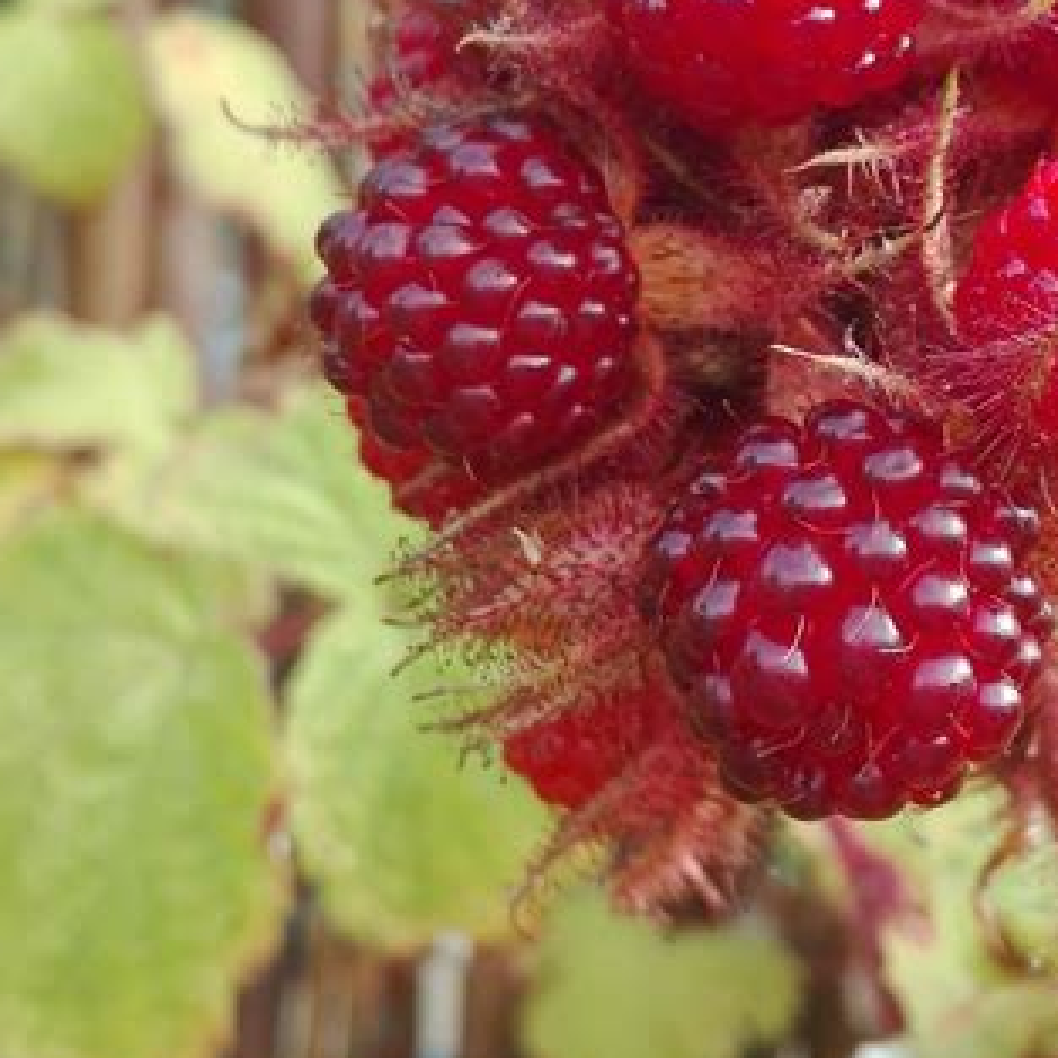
Operator: Tell me the distance from the camera to the red raspberry at (846, 613). Measure in cm. A rough figure will do.
Robot: roughly 8 cm
